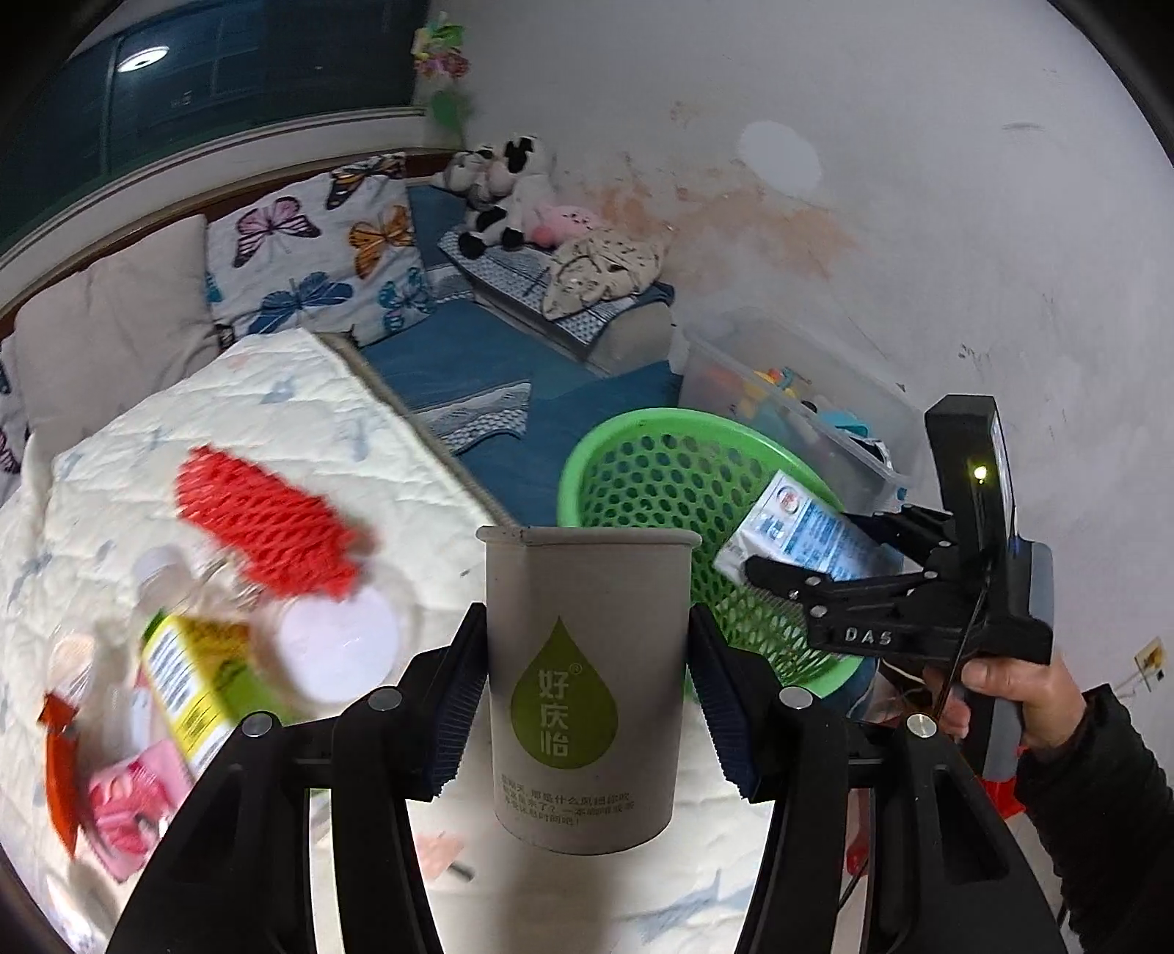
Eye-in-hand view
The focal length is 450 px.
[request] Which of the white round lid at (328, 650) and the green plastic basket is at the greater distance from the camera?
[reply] The green plastic basket
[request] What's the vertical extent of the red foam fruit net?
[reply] 0.085 meters
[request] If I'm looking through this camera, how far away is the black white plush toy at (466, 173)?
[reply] 0.995 meters
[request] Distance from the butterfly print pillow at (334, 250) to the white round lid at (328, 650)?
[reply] 0.998 meters
